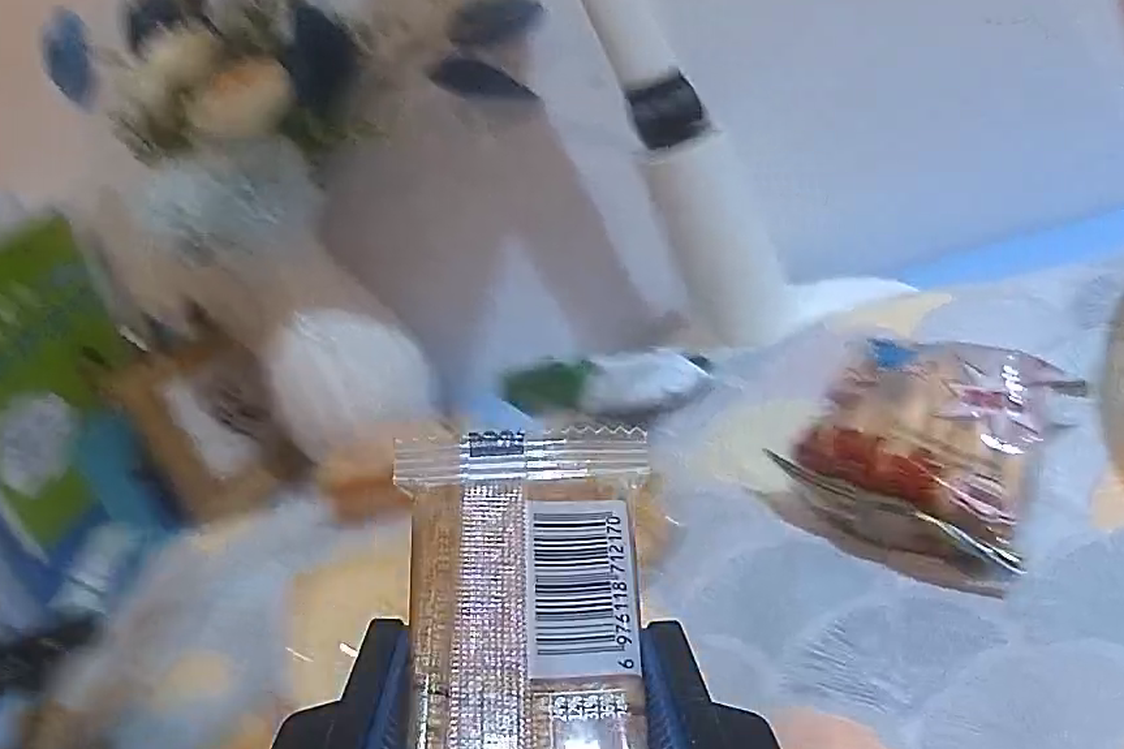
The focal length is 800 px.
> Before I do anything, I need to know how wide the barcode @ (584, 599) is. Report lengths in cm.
1.6 cm
